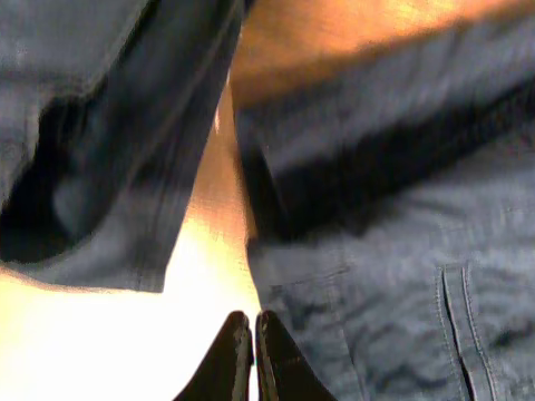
Measured along the approach axis, the fingertips are short of the shorts at (429, 256) by 11cm.
Relative to the gripper, the shorts at (429, 256) is on the right.
